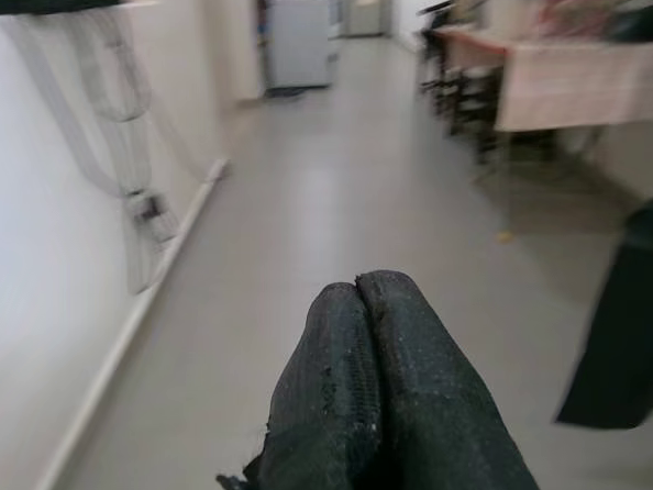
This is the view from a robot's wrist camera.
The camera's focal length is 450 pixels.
Input: Estimate depth: the point at (109, 366). (Unit: cm) Number only.
Output: 100.7
Input: Could you estimate how far the point at (141, 213) is from the camera? (Unit: cm) Number only.
Output: 117.2
Input: Between the point at (320, 303) and the point at (64, 464), which is further from where the shot was taken?
Output: point at (64, 464)
Input: Checking: how far is the point at (64, 100) from my camera right now? (Unit: cm) Number only.
Output: 84.8
Input: distance the point at (64, 464) and the point at (64, 100)
(Unit: cm) Number only.
Output: 68.1
Input: Compute the norm of the vector from the point at (320, 303) to the point at (455, 362). (Unit: cm) Number only.
Output: 2.9
